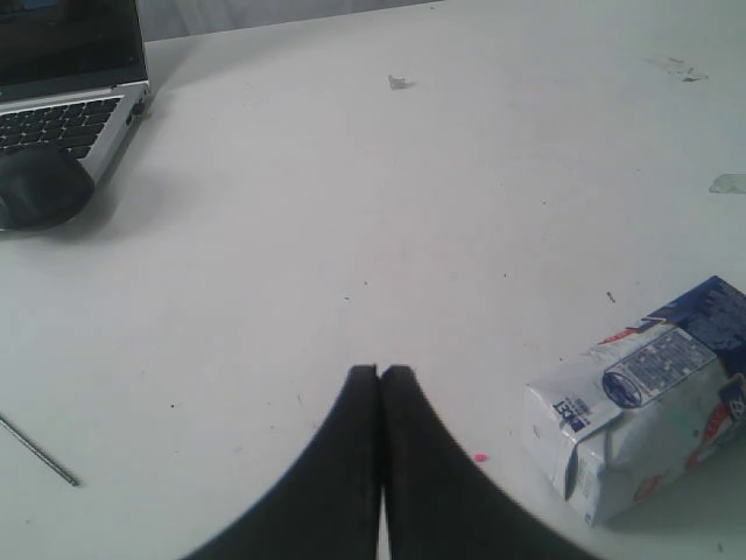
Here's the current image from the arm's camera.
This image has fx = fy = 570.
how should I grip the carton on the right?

Close the jaws gently across its narrower sides, since a hard squeeze could crush it or push out anything inside.

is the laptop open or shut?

The laptop is open, with its keyboard and part of the screen showing.

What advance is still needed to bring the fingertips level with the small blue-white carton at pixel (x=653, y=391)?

64 mm

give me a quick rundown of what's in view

A worn white tabletop fills most of the view, with a laptop and a dark rounded object in front of it at the upper left. A blue and white carton lies on the right, and a thin dark rod is at the lower left. The dark gripper jaws come in from the bottom centre.

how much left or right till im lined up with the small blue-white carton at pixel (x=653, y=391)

right: 93 mm

